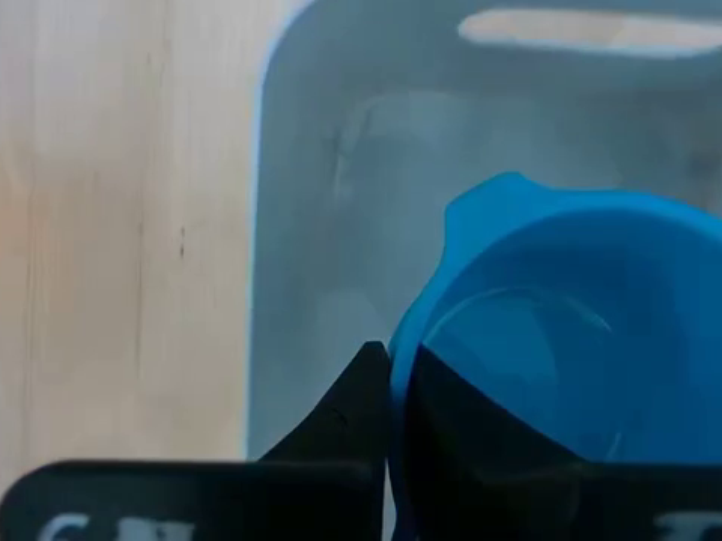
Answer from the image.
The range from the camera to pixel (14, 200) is 18.2 centimetres.
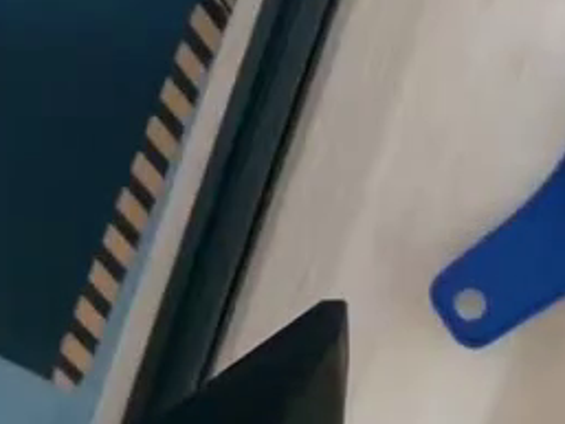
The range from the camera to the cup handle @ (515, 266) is 23.9 centimetres.
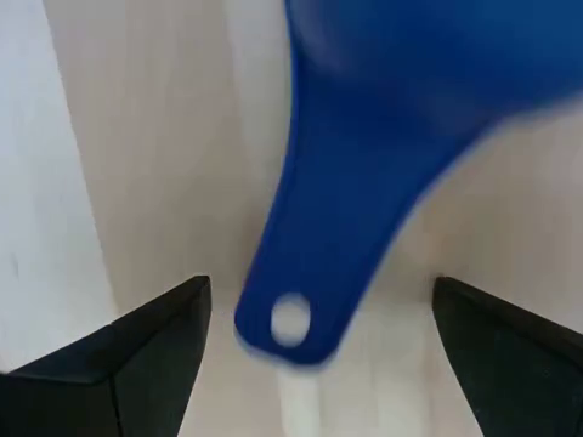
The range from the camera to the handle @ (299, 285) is 11.5 centimetres.
